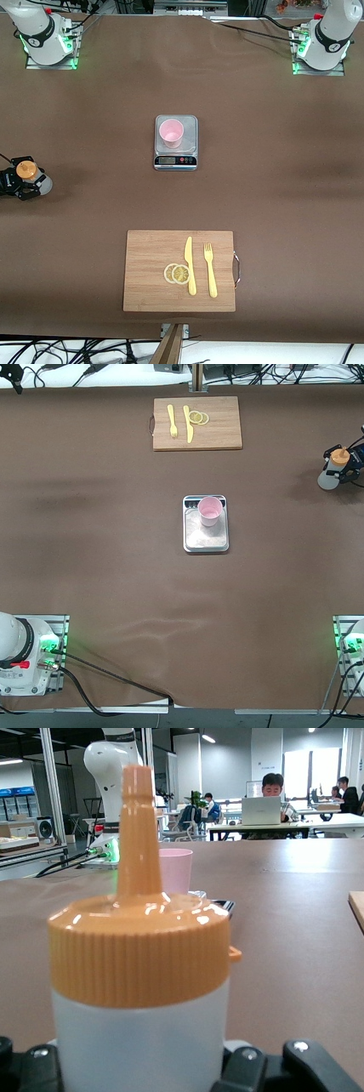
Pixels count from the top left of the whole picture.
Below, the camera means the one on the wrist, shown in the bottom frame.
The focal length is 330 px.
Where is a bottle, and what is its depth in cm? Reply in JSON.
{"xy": [139, 978], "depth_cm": 7.9}
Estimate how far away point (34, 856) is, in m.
1.826
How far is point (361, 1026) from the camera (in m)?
0.288
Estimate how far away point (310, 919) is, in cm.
55.1
